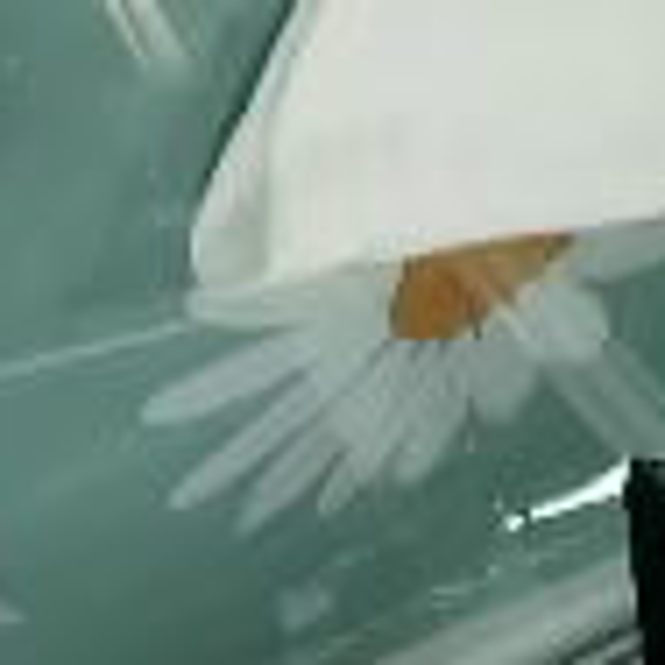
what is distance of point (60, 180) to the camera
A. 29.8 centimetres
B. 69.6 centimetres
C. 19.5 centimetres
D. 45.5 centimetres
C
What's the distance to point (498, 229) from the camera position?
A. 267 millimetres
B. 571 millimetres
A
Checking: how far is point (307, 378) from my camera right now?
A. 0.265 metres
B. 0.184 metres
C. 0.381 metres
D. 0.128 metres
A
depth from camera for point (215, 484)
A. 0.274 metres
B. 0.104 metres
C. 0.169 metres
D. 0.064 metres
A
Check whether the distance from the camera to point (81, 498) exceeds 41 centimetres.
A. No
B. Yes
A
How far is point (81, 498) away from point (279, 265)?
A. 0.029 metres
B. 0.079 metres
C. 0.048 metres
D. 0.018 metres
C
